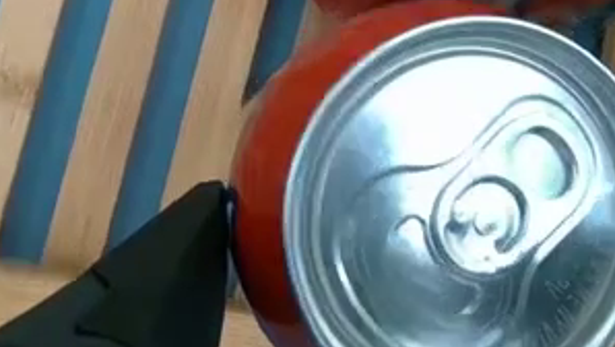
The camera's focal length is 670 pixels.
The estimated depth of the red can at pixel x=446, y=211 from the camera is 8.4 centimeters.
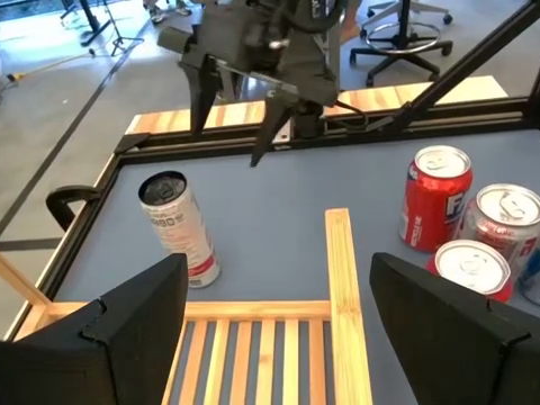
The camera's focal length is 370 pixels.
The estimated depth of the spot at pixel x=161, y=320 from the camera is 8.1 centimeters.
